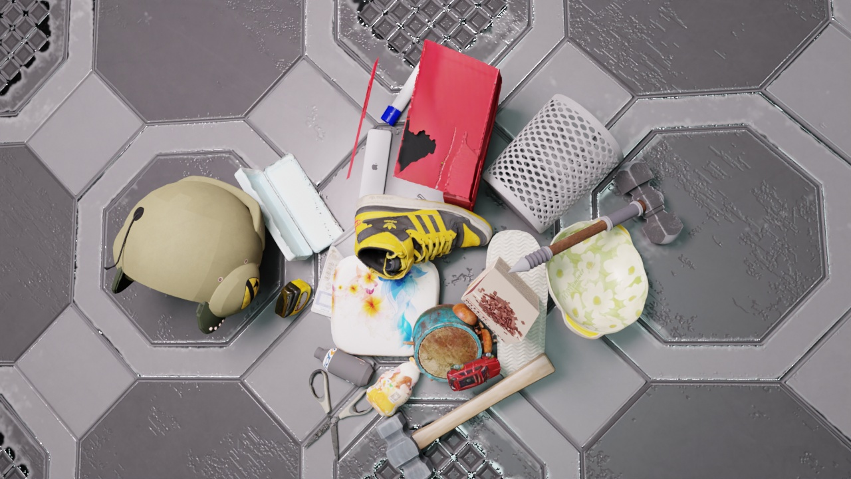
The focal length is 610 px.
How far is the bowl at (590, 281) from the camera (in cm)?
101.9
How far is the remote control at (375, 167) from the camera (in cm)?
113.6
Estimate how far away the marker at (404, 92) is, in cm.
113.4
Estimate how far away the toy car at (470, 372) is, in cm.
100.7
